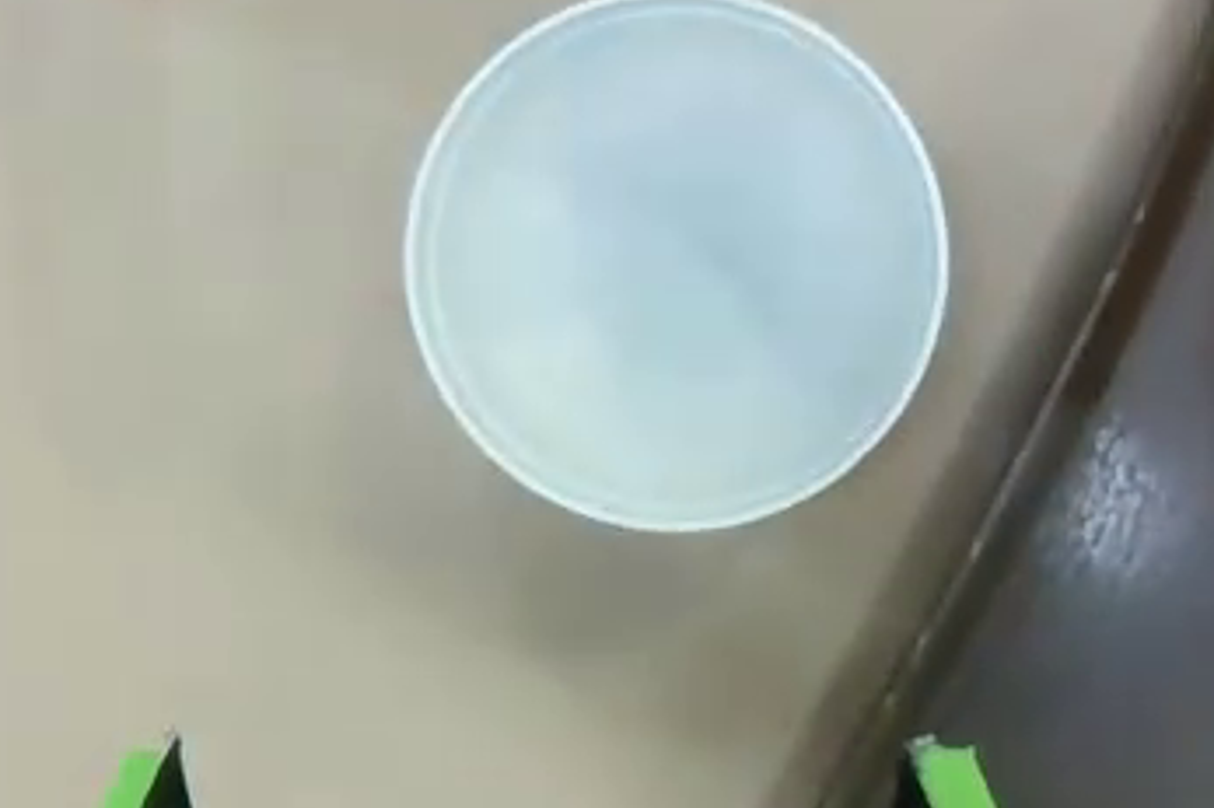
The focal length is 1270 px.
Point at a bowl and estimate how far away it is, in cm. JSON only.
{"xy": [680, 250], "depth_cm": 29.9}
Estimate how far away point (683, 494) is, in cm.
28.0
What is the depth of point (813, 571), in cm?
30.5
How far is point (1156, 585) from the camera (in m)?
0.28
